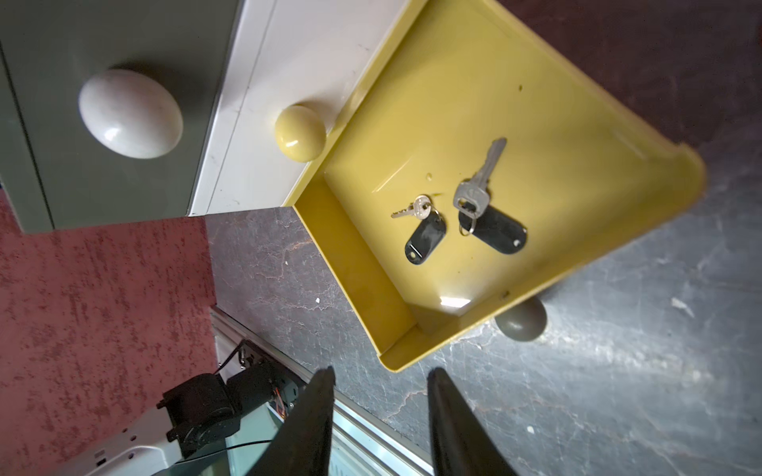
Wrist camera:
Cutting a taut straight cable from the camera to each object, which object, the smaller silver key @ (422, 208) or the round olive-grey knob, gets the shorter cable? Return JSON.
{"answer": "the round olive-grey knob"}
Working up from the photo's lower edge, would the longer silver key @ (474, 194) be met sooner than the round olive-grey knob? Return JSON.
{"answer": "no"}
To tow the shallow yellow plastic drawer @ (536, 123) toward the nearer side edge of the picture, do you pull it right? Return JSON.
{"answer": "yes"}
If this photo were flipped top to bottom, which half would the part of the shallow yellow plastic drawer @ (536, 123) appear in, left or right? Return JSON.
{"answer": "right"}
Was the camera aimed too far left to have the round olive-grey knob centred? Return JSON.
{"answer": "yes"}
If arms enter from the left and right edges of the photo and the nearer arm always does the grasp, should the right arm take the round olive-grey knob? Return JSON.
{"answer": "yes"}
